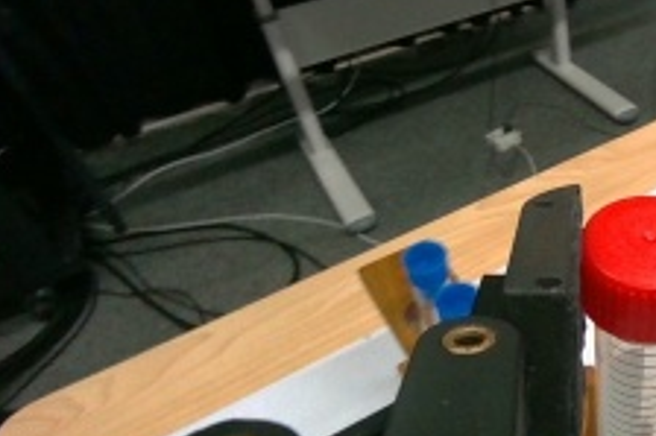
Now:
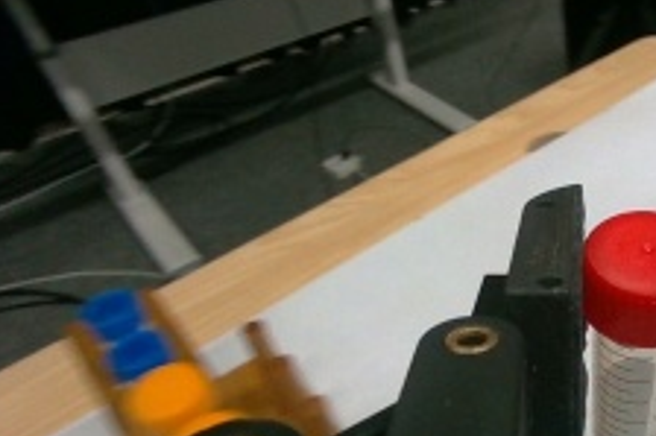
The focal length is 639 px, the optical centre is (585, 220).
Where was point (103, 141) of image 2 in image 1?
[303, 99]
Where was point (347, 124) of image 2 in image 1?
[509, 99]
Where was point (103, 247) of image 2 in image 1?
[294, 194]
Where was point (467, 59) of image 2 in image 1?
[627, 44]
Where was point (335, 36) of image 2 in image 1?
[504, 14]
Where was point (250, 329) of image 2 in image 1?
hidden
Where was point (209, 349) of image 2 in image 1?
hidden
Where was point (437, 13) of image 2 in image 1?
out of view
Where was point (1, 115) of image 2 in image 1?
[223, 70]
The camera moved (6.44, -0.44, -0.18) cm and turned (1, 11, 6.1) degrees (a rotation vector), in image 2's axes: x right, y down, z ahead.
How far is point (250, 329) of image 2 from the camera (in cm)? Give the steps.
In image 1: hidden, so can't triangulate
Estimated depth ≈ 27.8 cm
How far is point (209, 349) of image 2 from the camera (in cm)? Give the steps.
In image 1: hidden, so can't triangulate
Estimated depth ≈ 36.0 cm
